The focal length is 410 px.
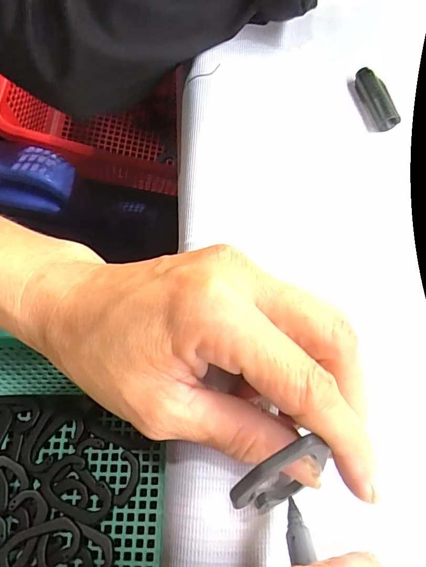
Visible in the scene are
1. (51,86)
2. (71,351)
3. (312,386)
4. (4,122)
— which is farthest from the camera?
(4,122)

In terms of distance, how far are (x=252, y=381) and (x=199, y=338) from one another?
20 millimetres

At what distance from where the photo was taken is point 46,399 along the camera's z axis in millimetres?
321

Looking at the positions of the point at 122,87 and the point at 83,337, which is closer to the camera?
the point at 83,337

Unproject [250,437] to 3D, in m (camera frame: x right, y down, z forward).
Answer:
(0.012, 0.049, 0.132)

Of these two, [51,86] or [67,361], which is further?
[51,86]

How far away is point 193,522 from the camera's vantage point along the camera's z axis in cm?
15.2

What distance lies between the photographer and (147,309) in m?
0.126

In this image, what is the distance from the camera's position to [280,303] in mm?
131

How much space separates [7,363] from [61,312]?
16.3 centimetres

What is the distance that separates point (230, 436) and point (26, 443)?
0.237 metres

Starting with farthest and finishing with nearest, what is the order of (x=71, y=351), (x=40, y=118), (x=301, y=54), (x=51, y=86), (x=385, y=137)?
(x=40, y=118) → (x=385, y=137) → (x=301, y=54) → (x=51, y=86) → (x=71, y=351)

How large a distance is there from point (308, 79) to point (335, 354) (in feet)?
0.729

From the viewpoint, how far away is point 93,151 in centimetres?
39.3

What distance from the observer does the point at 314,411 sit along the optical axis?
117 millimetres

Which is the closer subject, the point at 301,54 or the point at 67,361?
the point at 67,361

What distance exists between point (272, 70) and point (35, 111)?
12.99 inches

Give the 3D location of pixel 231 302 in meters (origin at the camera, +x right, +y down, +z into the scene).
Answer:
(0.005, 0.005, 0.119)

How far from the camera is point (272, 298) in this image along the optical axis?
131 mm

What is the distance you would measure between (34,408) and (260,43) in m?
0.307

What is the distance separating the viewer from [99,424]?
1.026ft

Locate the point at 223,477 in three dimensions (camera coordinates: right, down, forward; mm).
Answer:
(4, 75, 159)

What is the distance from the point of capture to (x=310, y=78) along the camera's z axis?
10.95 inches
